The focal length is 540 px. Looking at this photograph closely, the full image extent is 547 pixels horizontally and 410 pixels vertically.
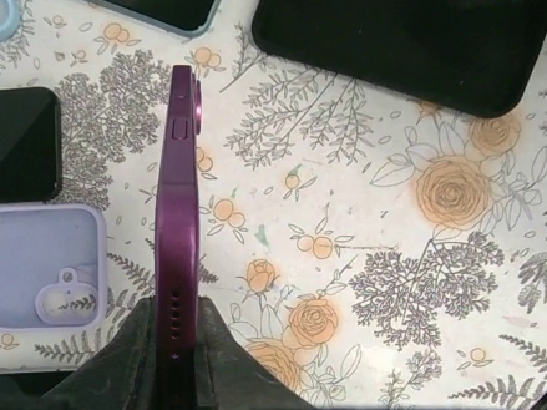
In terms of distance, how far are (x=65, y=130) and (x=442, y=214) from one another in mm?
229

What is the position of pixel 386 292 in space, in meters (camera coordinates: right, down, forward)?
(0.062, 0.050, 0.312)

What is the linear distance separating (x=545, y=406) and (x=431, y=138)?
0.157m

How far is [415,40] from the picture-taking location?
32.6cm

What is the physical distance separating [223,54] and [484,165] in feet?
0.530

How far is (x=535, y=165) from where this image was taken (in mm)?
322

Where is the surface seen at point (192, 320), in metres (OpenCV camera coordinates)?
(-0.015, 0.021, 0.096)

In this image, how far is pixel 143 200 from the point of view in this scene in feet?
1.040

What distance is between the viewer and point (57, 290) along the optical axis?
30.6cm

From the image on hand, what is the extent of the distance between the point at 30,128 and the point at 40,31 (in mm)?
65

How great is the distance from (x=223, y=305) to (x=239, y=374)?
0.226 meters

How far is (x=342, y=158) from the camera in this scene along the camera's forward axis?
1.053 ft

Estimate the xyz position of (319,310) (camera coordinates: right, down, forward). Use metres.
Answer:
(0.025, 0.061, 0.310)

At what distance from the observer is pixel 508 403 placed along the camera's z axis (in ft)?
1.003

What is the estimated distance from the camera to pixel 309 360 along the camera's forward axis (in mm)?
307

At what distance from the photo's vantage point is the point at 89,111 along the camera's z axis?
323 millimetres

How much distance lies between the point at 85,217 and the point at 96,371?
0.790 feet

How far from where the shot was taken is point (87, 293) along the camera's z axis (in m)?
0.307
